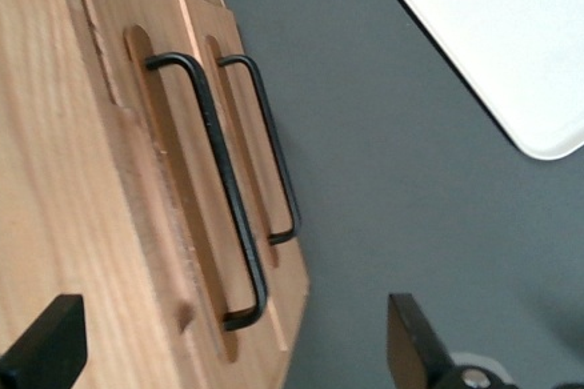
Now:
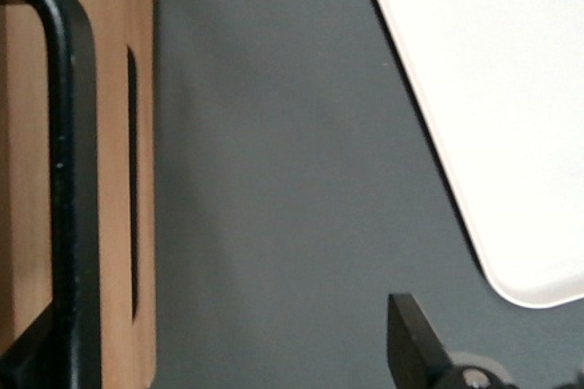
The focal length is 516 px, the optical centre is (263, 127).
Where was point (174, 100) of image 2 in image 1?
[268, 91]
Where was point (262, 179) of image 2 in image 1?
[344, 127]
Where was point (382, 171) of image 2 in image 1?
[426, 97]
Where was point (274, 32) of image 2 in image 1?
[324, 25]
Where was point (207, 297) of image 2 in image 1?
[329, 221]
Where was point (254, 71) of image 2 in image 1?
[318, 55]
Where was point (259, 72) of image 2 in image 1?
[322, 55]
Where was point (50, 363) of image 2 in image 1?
on the gripper
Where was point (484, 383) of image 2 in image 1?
on the gripper
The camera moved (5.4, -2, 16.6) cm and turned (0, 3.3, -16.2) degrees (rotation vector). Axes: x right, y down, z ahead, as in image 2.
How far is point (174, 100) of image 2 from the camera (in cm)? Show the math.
Match in image 1: (268, 91)
Lens distortion: small
With the camera's turn undone = (268, 91) rotated by (0, -3.3, 16.2) degrees = (249, 90)
Parallax in x = 249 - 174 = 75 px
Pixels from centre = 249 - 263 = -14 px
Depth = (focal length * move right - pixels from centre * move ahead) / parallax = (516 * 5.4 - (-14) * 16.6) / 75 = (2786.4 - (-232.4)) / 75 = 3018.8 / 75 = 40.3 cm
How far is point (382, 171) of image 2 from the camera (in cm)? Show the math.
Match in image 1: (426, 97)
Lens distortion: small
With the camera's turn undone = (426, 97) rotated by (0, -3.3, 16.2) degrees = (396, 139)
Parallax in y = 139 - 171 = -32 px
Pixels from centre = 139 - 127 = 12 px
Depth = (focal length * move down - pixels from centre * move ahead) / parallax = (516 * (-2) - 12 * 16.6) / (-32) = (-1032 - 199.2) / (-32) = -1231.2 / (-32) = 38.5 cm
